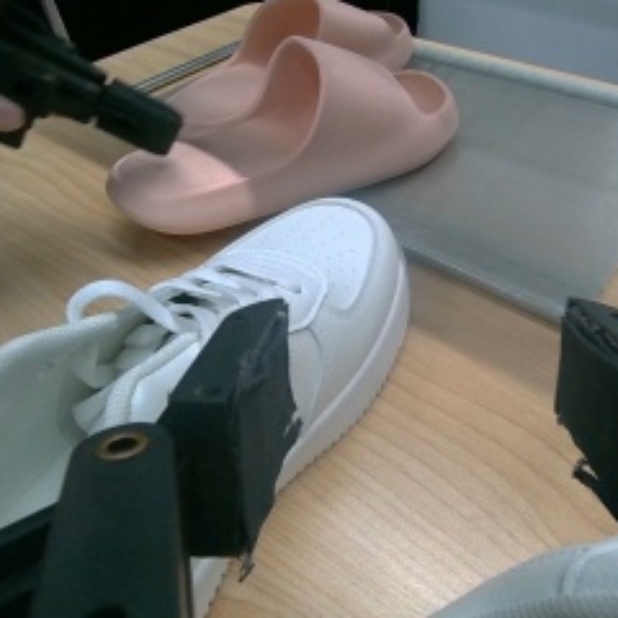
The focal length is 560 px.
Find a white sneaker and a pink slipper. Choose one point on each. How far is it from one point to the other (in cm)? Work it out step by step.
White sneaker: pixel (83, 377), depth: about 18.8 cm
Pink slipper: pixel (348, 122), depth: about 35.9 cm
Gap in the image plane: about 16.4 cm
Depth gap = 35.9 - 18.8 = 17.1 cm
Total distance = sqrt(gap in the image plane^2 + depth gap^2) = sqrt(16.4^2 + 17.1^2) = 23.7 cm
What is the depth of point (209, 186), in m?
0.34
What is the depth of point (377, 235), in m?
0.27
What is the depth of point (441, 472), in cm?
24.0
